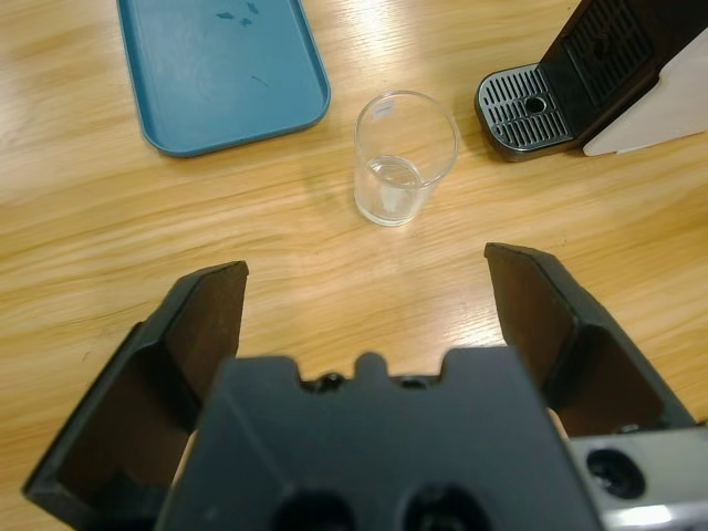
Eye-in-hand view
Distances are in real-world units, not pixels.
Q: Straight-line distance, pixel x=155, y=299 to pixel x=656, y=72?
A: 40.6 cm
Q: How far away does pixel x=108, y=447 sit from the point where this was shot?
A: 6.3 cm
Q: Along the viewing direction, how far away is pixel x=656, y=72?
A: 21.5 cm
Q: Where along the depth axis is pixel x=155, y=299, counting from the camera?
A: 27.0 cm
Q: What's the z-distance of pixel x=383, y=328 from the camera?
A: 28.1 cm
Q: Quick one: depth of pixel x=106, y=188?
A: 28.3 cm
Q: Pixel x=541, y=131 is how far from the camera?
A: 29.5 cm
